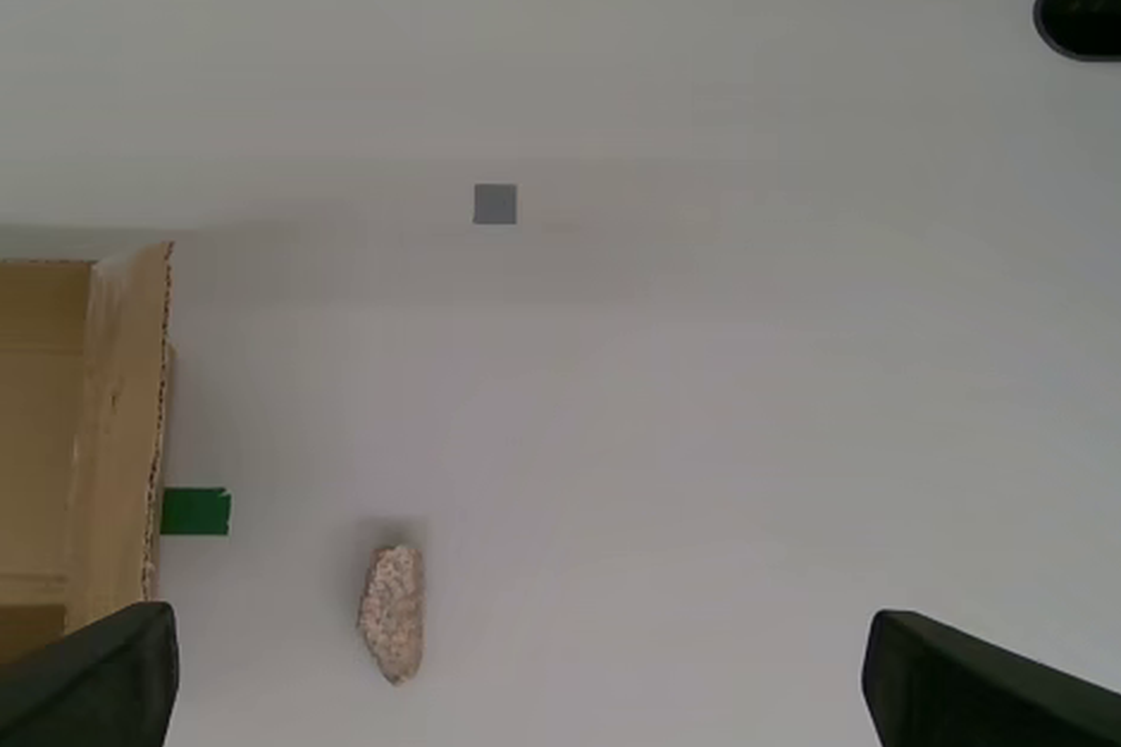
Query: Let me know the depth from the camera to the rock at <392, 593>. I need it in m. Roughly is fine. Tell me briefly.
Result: The depth of the rock at <392, 593> is 0.47 m.
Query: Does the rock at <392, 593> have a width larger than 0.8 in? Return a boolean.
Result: true
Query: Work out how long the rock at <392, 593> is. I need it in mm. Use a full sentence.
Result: A ruler laid along the rock at <392, 593> would read about 67 mm.
